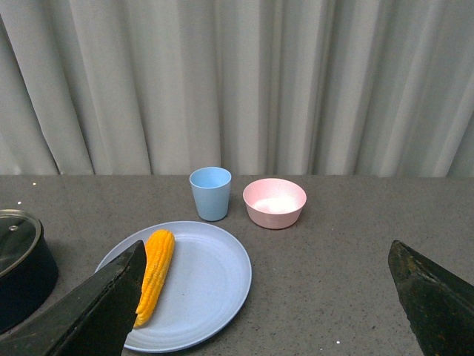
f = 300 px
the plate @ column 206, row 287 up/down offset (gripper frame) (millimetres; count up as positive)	-274
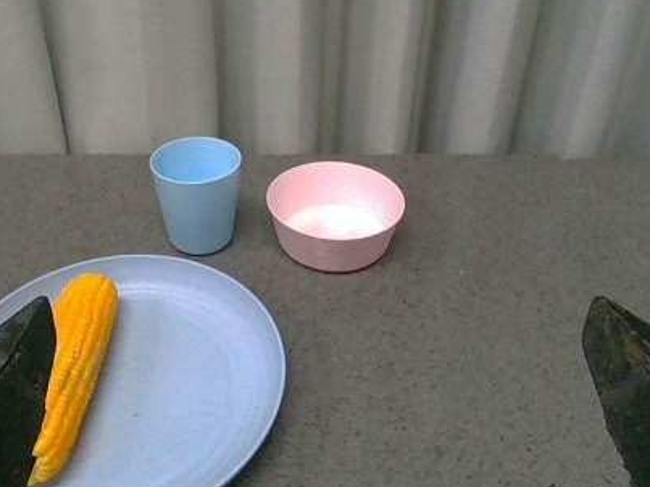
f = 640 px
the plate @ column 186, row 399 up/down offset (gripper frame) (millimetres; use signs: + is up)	-273
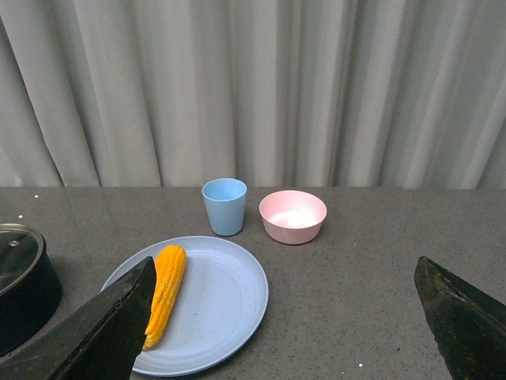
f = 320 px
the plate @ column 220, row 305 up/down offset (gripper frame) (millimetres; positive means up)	-273
